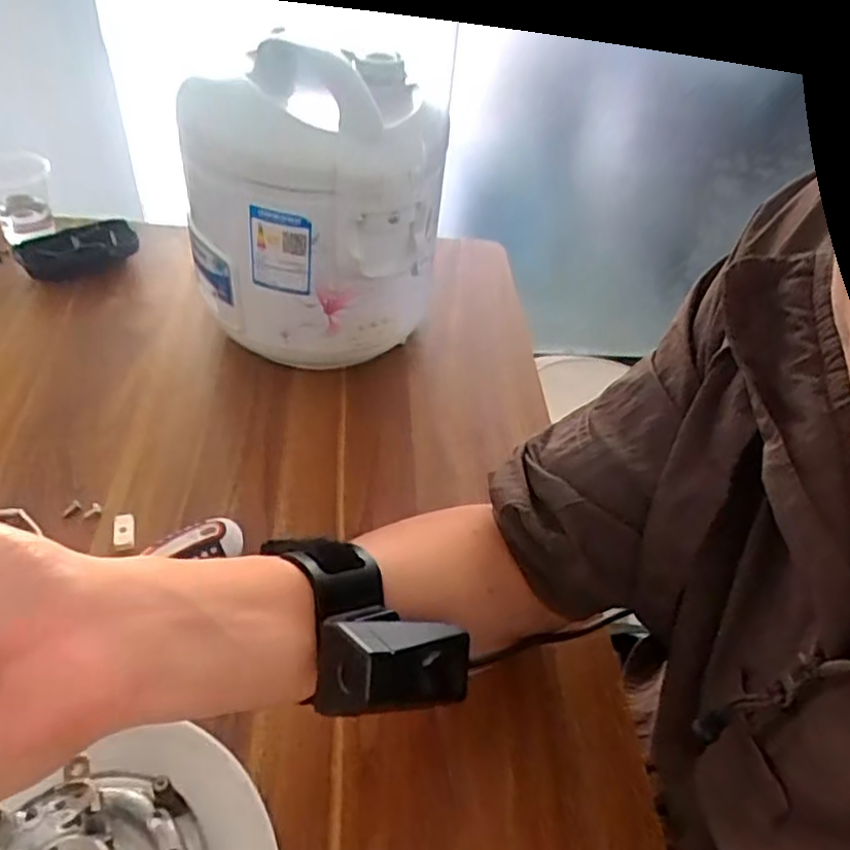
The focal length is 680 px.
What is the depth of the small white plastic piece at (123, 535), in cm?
46.5
